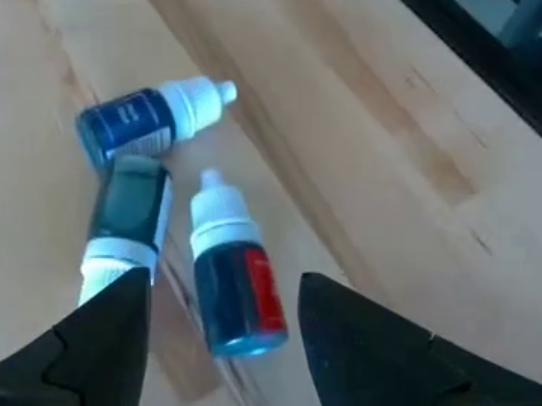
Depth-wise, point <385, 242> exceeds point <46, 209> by 2.1 cm.
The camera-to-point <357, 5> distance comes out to 20.9 cm.
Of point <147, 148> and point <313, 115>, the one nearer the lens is point <147, 148>.
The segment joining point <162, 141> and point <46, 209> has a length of 3.9 cm.
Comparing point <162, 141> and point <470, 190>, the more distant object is point <470, 190>.
